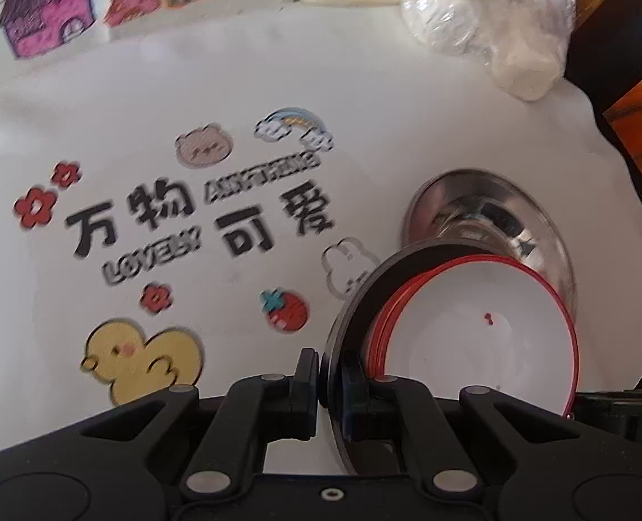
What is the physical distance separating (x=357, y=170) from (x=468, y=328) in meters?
0.19

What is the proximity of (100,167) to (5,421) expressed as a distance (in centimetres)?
17.5

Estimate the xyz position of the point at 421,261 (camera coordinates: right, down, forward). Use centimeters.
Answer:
(3.8, 0.1, 15.5)

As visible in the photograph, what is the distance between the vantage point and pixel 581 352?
1.045 ft

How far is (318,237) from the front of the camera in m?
0.28

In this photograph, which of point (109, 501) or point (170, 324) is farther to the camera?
point (170, 324)

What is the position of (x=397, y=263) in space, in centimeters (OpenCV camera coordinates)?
(2.8, 0.1, 15.2)

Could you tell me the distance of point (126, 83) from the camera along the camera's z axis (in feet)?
0.91

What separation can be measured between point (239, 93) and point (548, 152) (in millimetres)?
324

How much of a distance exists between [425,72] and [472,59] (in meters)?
0.08

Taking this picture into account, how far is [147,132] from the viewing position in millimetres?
270

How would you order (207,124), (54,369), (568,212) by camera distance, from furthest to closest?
(568,212) → (207,124) → (54,369)

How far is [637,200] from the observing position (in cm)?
43.0

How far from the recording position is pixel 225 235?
0.865ft

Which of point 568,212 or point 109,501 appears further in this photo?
point 568,212

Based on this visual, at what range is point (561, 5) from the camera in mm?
325

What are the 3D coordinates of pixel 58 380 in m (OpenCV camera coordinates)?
(-0.152, 0.069, 0.201)

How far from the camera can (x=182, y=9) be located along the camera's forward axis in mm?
305

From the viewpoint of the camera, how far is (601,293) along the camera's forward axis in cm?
35.3

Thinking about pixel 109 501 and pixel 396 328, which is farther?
pixel 396 328

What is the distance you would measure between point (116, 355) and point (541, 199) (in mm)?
383

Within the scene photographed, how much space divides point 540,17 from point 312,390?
0.41 meters

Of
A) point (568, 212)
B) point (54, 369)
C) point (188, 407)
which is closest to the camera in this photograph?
point (188, 407)
